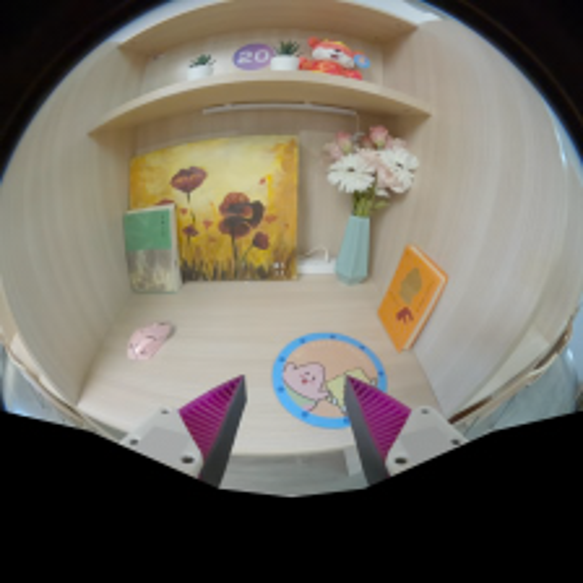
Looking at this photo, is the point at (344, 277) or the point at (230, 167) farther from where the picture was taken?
point at (344, 277)
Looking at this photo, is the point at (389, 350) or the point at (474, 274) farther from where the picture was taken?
point at (389, 350)
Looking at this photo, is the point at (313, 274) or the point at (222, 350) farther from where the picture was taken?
point at (313, 274)
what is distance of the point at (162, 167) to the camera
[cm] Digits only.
48.2
